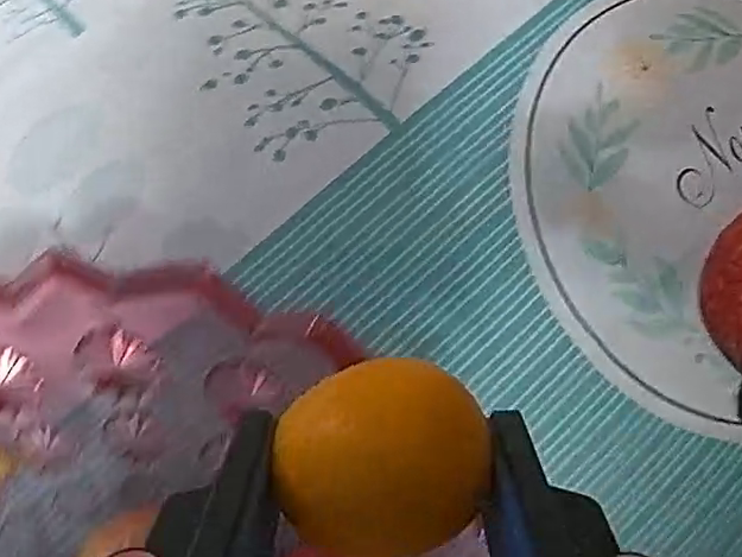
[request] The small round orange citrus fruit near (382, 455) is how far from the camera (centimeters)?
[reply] 9.9 cm
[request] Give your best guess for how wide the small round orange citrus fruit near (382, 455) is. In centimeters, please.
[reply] 3.3 cm
